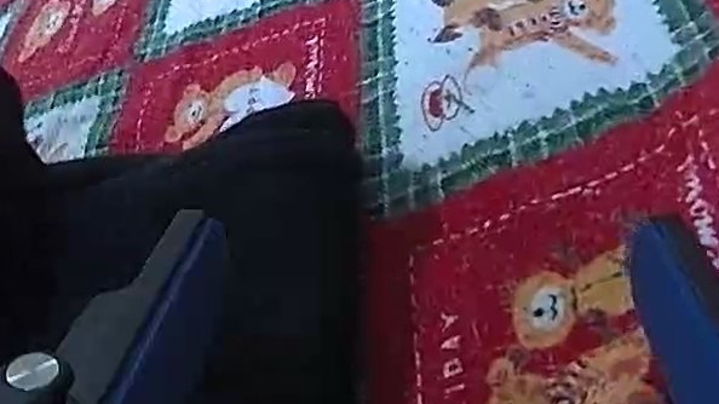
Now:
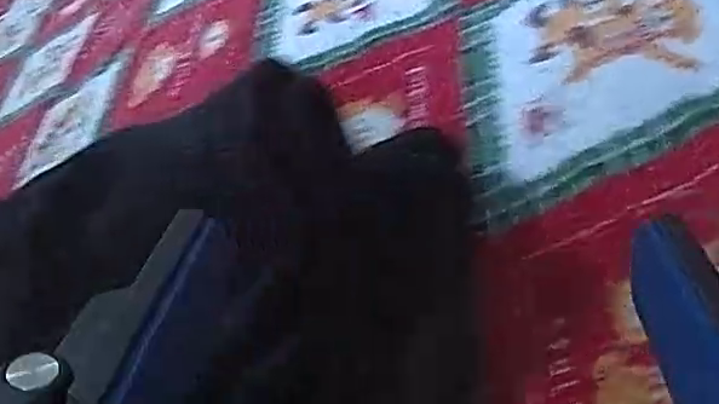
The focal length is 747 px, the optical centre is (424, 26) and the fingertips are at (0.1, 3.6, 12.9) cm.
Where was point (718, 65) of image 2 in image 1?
[635, 60]
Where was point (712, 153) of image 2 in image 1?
[626, 151]
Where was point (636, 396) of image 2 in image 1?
out of view
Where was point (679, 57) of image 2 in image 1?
[594, 48]
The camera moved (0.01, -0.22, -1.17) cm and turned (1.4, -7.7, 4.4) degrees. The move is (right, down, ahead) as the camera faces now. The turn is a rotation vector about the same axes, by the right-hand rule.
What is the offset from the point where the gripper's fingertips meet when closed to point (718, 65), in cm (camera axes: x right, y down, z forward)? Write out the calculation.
In image 1: (635, 60)
Lens distortion: too large to triangulate
Depth ≈ 17.2 cm
Right of the camera ≈ 7.2 cm
Down from the camera ≈ 1.0 cm
From the fingertips = (right, down, depth) - fingertips = (7.2, 1.0, 17.2) - (0.1, 3.6, 12.9) = (7.1, -2.6, 4.3) cm
If I closed now, would that point be between the fingertips? no
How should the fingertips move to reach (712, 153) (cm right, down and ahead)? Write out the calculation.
In image 1: (626, 151)
Lens distortion: too large to triangulate
Depth ≈ 15.5 cm
Right of the camera ≈ 6.4 cm
Down from the camera ≈ 2.8 cm
From the fingertips = (right, down, depth) - fingertips = (6.4, 2.8, 15.5) - (0.1, 3.6, 12.9) = (6.3, -0.8, 2.6) cm
If I closed now, would that point be between the fingertips? no
